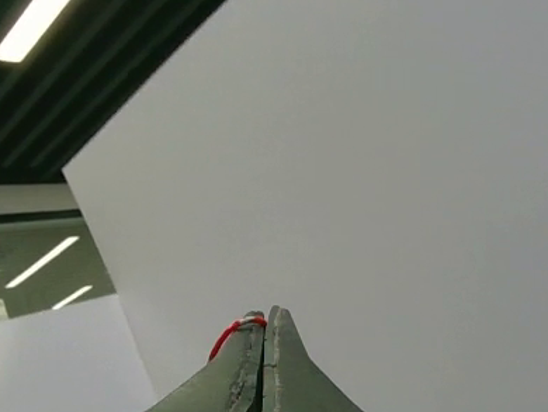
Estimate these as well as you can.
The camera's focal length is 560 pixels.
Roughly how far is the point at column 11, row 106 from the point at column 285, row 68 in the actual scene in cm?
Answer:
331.6 cm.
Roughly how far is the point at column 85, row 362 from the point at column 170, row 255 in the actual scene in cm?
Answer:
30.2 cm.
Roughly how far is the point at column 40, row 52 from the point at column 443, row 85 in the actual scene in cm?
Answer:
312.3 cm.
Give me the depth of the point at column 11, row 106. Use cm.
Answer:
357.0 cm.
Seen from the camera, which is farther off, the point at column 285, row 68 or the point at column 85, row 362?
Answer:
The point at column 85, row 362.
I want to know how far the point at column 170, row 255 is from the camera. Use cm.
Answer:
92.9 cm.
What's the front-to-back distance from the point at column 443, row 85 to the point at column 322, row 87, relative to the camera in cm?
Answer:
9.4 cm.
